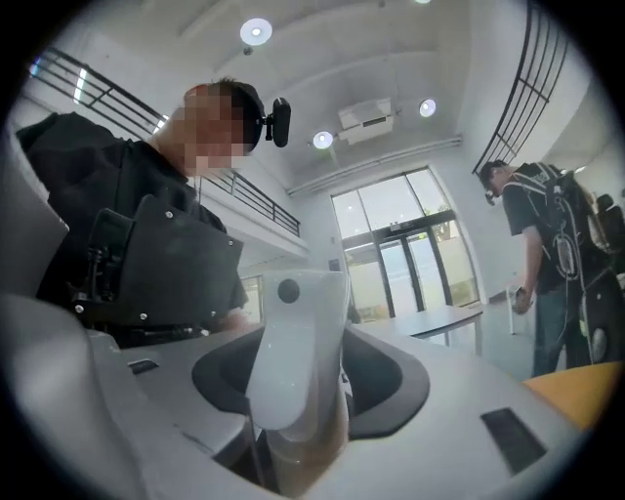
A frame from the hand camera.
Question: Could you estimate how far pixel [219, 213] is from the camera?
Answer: 2.41 meters.

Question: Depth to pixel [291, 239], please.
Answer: 4.73 meters.

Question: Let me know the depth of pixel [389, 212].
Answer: 5.46 meters.

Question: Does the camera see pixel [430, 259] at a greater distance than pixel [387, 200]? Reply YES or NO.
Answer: NO.

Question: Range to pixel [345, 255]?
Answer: 5.73 meters.

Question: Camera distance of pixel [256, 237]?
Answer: 3.28 meters.

